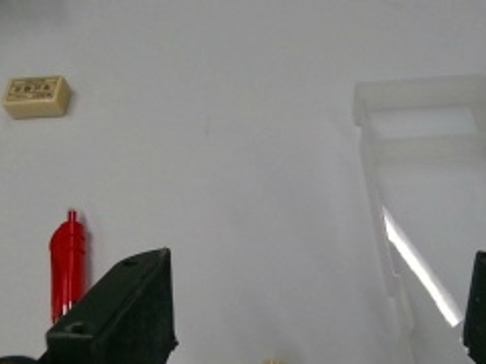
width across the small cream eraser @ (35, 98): 2.3 centimetres.
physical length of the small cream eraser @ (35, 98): 3.7 centimetres.
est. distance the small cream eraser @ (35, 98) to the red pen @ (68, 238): 10.4 centimetres.
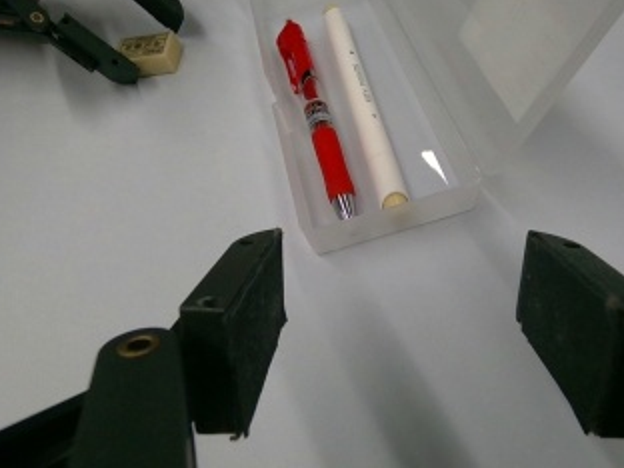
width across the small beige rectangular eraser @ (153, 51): 2.9 centimetres.
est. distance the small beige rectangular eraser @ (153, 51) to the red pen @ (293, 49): 8.3 centimetres.
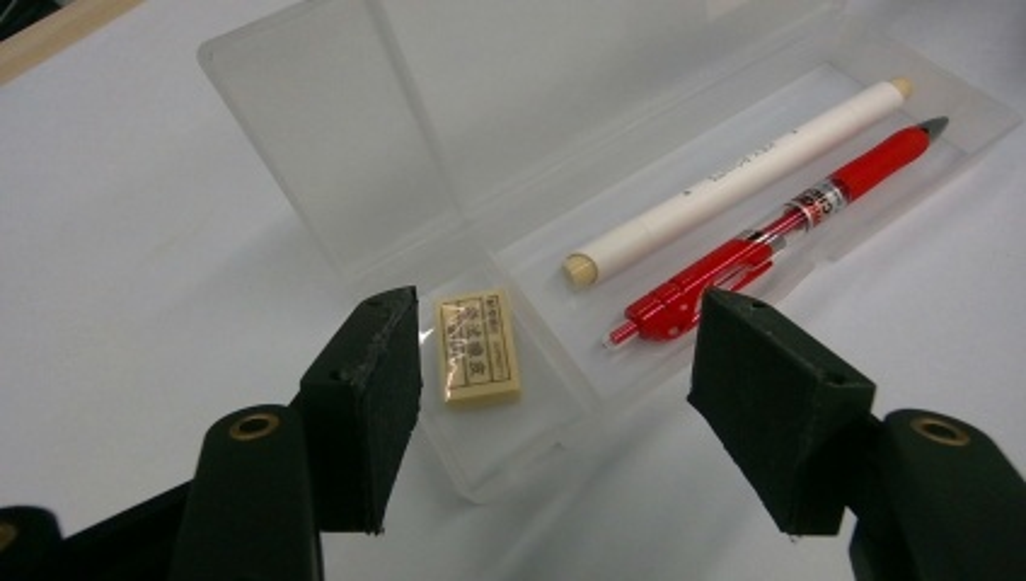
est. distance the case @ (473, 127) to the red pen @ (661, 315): 7.9 centimetres.
